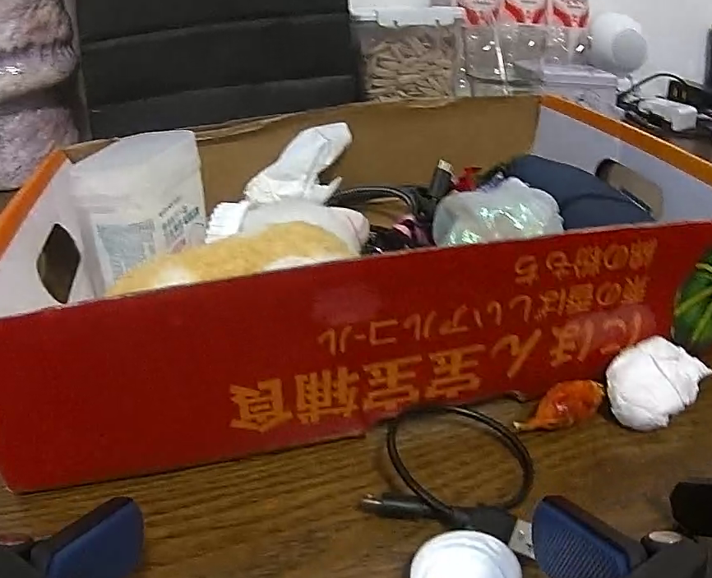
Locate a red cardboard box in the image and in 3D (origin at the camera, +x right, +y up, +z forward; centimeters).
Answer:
[196,376], at (-4.8, -2.6, 17.9)

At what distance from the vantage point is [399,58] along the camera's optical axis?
57.4cm

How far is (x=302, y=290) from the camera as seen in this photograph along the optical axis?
0.568 ft

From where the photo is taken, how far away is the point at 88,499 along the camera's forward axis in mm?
186

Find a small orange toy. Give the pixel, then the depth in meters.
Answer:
[566, 402], 0.208 meters

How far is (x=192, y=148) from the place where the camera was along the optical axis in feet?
0.92

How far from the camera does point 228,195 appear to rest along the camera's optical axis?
387 millimetres

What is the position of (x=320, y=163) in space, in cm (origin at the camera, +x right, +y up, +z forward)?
(-2.2, 7.9, 37.8)

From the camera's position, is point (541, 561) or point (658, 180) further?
point (658, 180)

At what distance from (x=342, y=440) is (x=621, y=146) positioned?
0.804 ft

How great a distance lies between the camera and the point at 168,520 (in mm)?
180

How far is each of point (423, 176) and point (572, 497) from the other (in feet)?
0.89

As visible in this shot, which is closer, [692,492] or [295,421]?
[692,492]

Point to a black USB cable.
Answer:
[459,466]

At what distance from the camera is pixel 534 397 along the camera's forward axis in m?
0.22

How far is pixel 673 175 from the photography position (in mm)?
291

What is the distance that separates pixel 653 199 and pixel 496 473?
0.647 ft

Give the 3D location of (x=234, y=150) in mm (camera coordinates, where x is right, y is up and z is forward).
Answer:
(-76, 88, 376)

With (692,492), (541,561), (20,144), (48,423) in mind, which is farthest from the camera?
(20,144)

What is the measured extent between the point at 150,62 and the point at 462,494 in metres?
0.49

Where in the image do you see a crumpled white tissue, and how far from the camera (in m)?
(652,380), 0.205 m
